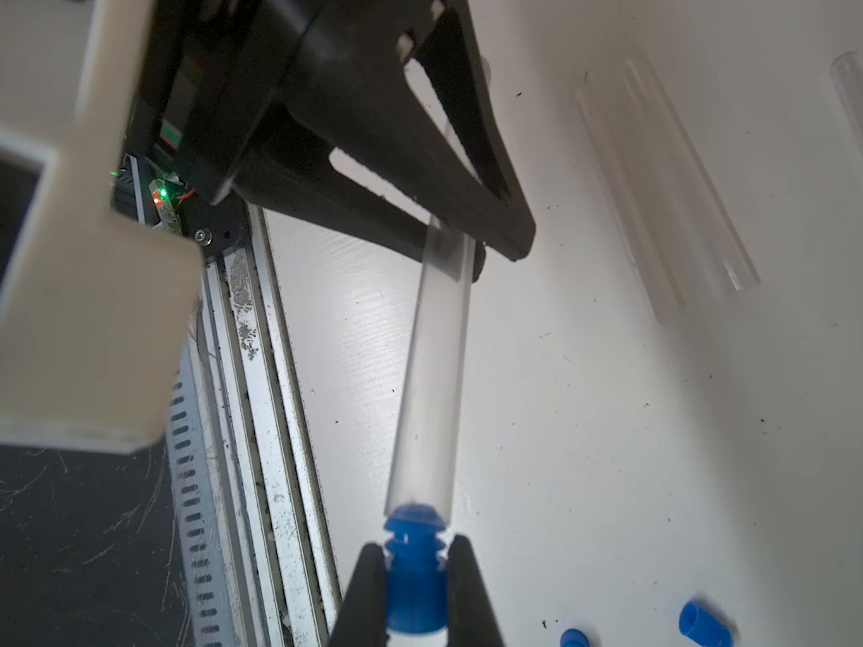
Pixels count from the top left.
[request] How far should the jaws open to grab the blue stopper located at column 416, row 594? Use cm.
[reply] 1.2 cm
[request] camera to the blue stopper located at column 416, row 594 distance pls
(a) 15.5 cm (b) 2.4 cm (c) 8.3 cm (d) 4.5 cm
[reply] (c)
